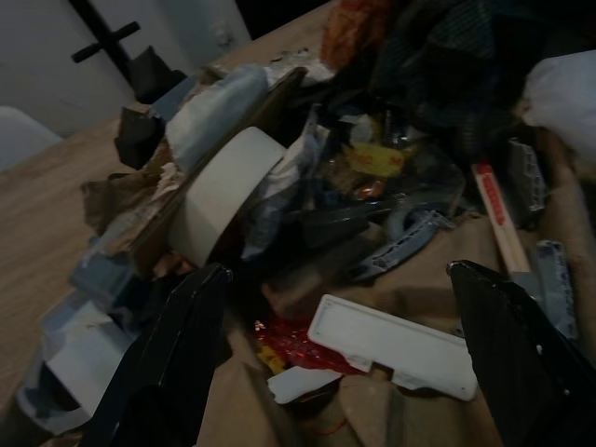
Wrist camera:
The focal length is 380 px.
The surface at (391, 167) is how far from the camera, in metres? ~0.212 metres
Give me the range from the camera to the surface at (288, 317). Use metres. ~0.191 metres
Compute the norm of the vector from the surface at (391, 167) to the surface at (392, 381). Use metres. ~0.112 metres
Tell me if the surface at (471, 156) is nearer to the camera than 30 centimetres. yes
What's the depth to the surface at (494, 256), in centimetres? ~17.5 centimetres
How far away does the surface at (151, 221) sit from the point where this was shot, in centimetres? ~17.1 centimetres
